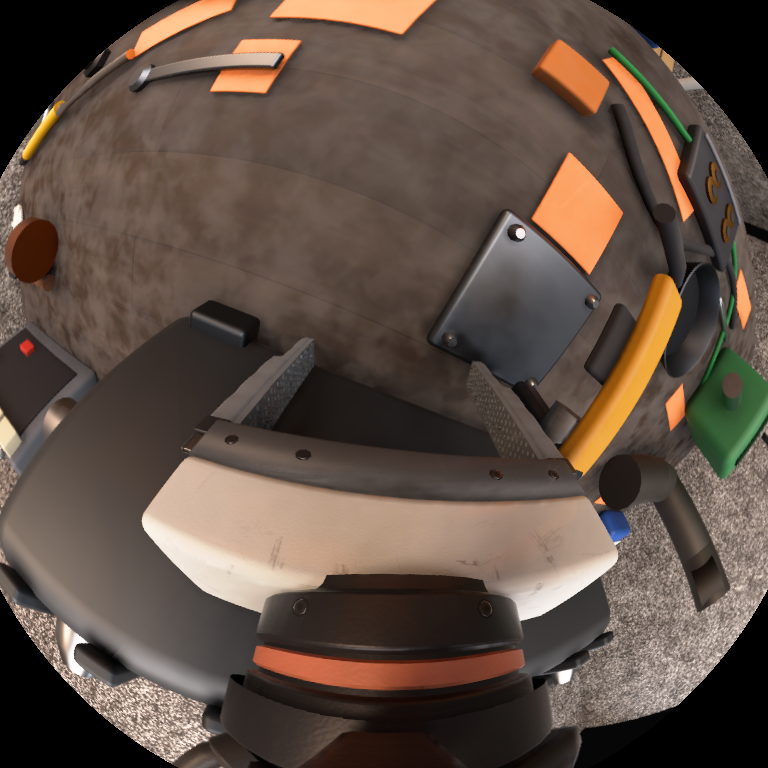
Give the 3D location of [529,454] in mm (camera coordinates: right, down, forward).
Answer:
(68, 33, 107)

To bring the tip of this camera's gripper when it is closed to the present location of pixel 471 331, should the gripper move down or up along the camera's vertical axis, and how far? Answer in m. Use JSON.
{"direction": "up", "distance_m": 0.026}

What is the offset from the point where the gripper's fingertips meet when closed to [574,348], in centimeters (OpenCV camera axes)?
(19.1, -2.0, 1.4)

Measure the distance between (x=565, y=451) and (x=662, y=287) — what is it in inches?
3.92

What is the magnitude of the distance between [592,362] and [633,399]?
3.3 cm

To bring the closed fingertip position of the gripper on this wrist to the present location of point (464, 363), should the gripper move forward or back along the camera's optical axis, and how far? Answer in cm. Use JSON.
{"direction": "forward", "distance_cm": 2.8}

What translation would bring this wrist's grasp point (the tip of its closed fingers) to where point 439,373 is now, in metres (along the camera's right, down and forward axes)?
(0.045, 0.007, 0.034)

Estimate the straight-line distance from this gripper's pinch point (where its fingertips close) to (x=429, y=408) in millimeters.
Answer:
82

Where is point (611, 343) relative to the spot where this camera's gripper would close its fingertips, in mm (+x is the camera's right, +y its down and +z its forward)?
(101, -2, -117)

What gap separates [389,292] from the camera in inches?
7.84

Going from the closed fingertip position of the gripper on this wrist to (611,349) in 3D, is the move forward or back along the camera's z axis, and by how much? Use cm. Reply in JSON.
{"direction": "back", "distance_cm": 11.5}

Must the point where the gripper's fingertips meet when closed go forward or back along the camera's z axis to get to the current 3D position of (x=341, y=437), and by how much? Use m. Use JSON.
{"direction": "back", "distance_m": 0.038}

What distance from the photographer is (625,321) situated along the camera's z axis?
0.283 feet

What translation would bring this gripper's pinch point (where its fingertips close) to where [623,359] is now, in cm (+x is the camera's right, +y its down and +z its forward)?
(10.8, 0.5, -11.9)

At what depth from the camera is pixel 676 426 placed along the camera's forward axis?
30.7 cm

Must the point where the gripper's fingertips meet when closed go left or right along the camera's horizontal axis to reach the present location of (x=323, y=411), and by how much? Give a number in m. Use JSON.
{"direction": "left", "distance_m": 0.049}

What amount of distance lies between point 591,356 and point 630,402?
34mm

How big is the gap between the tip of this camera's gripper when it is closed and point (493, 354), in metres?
0.089

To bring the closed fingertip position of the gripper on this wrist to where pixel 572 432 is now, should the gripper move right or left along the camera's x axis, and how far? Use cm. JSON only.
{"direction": "right", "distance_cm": 8.9}

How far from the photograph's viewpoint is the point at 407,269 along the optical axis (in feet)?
0.617
